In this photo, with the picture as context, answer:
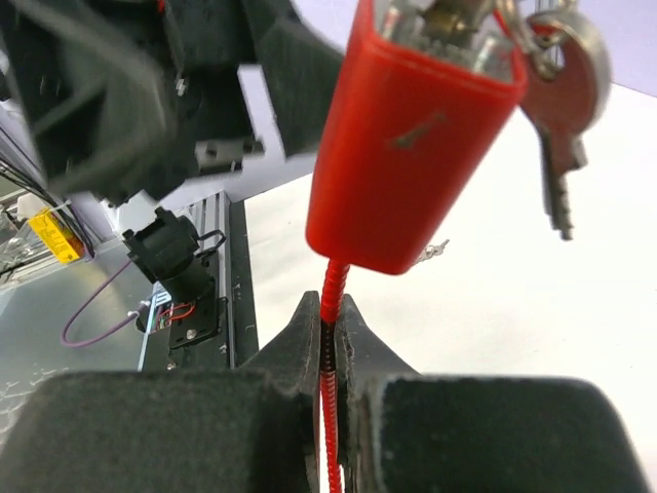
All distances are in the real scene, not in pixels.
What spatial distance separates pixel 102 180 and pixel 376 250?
4.05 inches

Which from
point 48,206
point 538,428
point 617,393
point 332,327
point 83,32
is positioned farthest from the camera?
point 48,206

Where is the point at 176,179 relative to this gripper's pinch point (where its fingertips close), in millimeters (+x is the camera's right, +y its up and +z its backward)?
(-69, 50, -28)

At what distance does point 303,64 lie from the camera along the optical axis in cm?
16.9

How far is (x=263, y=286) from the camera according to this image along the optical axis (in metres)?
0.589

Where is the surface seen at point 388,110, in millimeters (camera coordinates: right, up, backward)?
(10, 25, -70)

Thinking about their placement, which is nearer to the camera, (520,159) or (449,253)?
(449,253)

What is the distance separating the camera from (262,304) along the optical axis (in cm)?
56.2

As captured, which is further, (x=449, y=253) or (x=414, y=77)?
(x=449, y=253)

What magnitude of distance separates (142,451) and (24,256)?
1.136 metres

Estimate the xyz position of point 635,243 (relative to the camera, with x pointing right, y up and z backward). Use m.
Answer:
(0.341, 0.008, -0.446)

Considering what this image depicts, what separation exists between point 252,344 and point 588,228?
0.442m

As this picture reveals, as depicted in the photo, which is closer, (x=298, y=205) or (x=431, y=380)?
(x=431, y=380)

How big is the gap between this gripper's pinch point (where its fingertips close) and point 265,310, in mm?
416

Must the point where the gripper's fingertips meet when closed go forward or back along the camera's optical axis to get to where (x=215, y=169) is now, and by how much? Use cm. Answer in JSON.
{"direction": "forward", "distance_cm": 5.2}

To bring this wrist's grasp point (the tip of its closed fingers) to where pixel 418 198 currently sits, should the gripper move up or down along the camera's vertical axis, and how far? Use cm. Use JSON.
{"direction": "up", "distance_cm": 2.9}

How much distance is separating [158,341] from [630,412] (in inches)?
21.42

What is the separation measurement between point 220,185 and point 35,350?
0.437m

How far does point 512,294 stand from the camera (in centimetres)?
44.7

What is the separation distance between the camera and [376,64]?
0.065 metres

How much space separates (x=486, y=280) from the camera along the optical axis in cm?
47.3

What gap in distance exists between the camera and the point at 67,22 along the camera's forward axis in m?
0.130

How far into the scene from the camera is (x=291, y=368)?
0.256 feet

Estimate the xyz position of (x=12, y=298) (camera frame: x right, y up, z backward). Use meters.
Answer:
(-0.644, -0.095, -0.801)

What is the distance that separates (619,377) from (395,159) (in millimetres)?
387

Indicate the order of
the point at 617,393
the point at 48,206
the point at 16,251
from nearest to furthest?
the point at 617,393
the point at 48,206
the point at 16,251

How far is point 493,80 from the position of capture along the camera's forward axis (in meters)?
0.066
